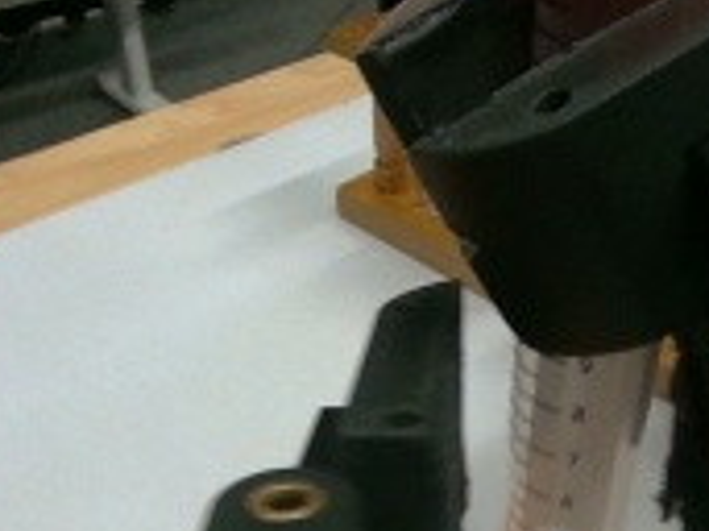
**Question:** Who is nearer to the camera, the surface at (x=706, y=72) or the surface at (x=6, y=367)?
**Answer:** The surface at (x=706, y=72).

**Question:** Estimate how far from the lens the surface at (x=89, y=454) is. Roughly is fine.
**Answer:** 30 centimeters.

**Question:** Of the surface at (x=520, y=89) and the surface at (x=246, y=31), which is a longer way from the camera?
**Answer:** The surface at (x=246, y=31).

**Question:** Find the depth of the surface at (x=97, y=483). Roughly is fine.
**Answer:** 29 centimeters.

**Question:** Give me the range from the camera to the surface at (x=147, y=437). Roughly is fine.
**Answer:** 31 centimeters.

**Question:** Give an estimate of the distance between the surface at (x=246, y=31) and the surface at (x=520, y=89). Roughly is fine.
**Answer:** 228 centimeters.

